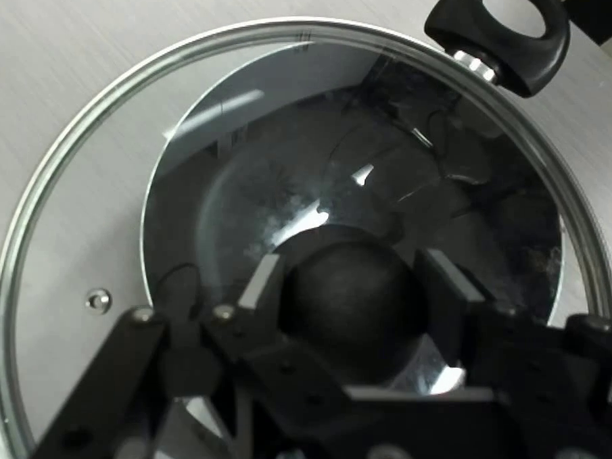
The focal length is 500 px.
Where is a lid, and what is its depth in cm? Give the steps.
Location: (300, 136)
Edges: (0, 265), (566, 170)
Span in pixels = √((566 - 0)² + (265 - 170)²) = 574 px
True span ≈ 24.7 cm
Depth = focal length · true span / span in pixels = 500 · 24.7 / 574 = 21.5 cm
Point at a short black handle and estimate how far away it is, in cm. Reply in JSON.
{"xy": [523, 57], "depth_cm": 30.0}
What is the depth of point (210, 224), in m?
0.227
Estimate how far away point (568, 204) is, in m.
0.225
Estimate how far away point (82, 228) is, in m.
0.425
